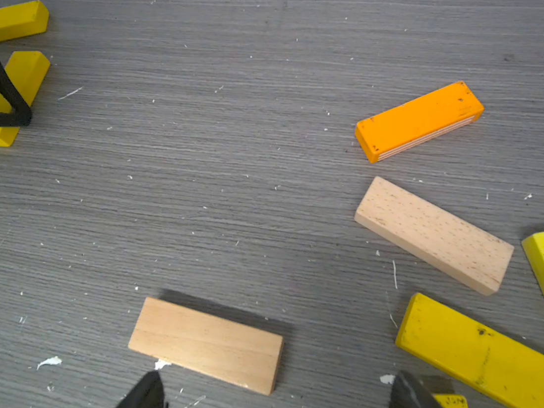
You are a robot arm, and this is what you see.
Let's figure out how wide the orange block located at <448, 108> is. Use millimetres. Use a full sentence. A gripper closing on the orange block located at <448, 108> needs an opening of about 31 millimetres.
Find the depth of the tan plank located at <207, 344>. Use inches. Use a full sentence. The estimated depth of the tan plank located at <207, 344> from the camera is 7.5 inches.
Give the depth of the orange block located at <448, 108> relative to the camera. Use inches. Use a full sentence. The distance from the camera to the orange block located at <448, 108> is 9.4 inches.
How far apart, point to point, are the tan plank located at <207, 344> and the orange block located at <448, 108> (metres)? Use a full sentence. Going straight from the tan plank located at <207, 344> to the orange block located at <448, 108> covers 0.218 metres.
